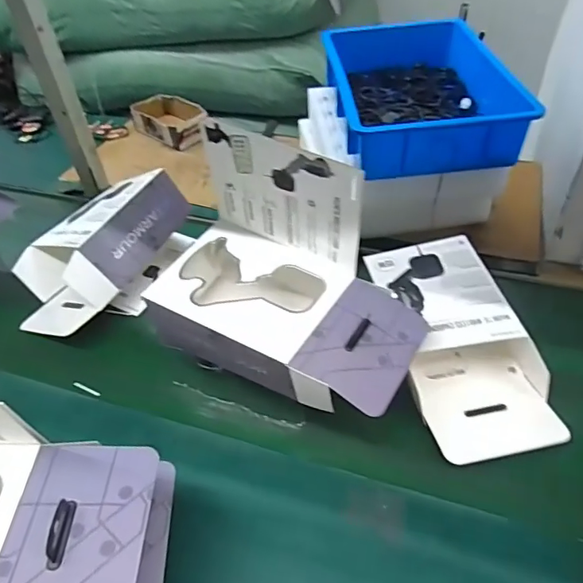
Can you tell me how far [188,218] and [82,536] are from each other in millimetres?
581

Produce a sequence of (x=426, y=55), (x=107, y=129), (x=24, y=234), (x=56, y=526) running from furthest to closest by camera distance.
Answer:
1. (x=107, y=129)
2. (x=426, y=55)
3. (x=24, y=234)
4. (x=56, y=526)

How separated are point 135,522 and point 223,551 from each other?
0.678ft

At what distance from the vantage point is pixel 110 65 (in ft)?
6.82

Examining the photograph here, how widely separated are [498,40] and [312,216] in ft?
7.82

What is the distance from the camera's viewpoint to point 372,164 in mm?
740

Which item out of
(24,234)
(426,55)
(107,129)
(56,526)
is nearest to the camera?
(56,526)

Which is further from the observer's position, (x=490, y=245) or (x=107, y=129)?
(x=107, y=129)

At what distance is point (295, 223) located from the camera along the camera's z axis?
1.890 ft

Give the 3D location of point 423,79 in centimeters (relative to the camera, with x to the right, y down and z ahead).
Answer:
(26.1, -41.8, 99.1)

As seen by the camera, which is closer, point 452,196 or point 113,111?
point 452,196

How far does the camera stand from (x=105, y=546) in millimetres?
372

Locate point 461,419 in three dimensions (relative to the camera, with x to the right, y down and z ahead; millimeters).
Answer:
(205, 154, 593)

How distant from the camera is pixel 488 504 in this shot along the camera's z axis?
52.1cm

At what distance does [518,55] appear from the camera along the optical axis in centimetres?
234.4

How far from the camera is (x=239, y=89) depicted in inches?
73.67

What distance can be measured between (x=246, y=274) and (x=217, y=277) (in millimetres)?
97

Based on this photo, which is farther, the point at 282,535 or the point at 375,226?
the point at 375,226

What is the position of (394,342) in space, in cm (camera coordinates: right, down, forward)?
(11.0, 5.4, 52.8)

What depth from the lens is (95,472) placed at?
41.3cm

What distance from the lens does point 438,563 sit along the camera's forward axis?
50.8cm

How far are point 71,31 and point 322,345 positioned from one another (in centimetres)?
182.8

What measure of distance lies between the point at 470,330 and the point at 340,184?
9.77 inches
